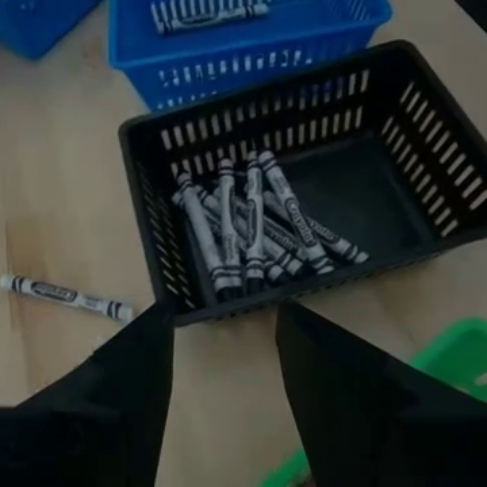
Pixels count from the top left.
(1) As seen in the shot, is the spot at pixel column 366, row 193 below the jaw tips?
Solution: no
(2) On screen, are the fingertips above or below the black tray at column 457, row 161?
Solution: below
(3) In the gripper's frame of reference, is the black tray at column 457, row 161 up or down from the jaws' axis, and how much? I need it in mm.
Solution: up: 24 mm
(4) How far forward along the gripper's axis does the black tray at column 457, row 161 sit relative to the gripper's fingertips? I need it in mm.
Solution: ~108 mm
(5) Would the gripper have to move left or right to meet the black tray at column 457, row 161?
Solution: right
